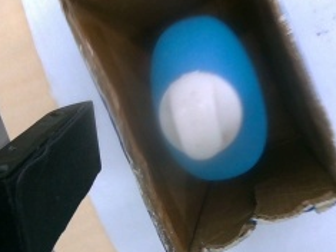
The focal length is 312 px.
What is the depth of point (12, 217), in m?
0.060
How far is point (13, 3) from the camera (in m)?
0.356
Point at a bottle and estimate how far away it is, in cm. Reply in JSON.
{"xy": [209, 97], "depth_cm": 12.4}
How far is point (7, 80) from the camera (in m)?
0.364
